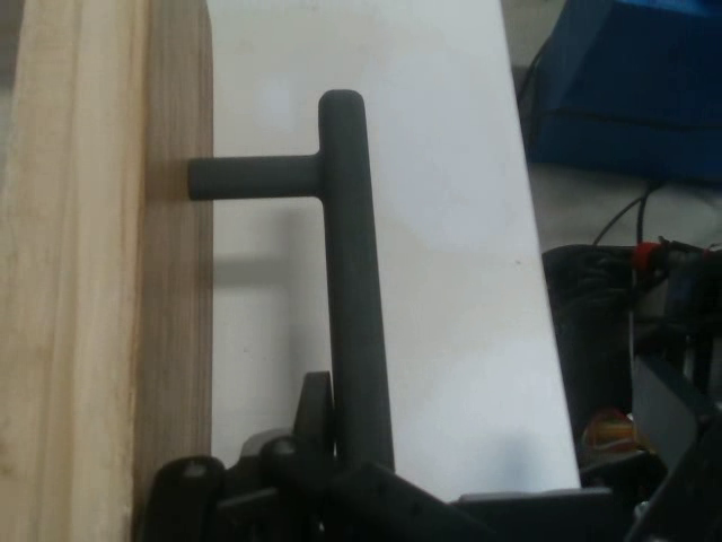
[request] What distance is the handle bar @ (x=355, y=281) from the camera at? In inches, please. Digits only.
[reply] 7.1
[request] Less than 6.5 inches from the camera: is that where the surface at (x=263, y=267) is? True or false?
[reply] False.
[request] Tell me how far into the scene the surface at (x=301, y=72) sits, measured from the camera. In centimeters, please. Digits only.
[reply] 30.8
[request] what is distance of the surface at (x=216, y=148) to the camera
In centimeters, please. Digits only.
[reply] 29.2
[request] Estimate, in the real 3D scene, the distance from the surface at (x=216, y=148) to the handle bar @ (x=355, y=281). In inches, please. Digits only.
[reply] 5.5
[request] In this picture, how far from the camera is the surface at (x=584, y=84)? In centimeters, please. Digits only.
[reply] 78.2
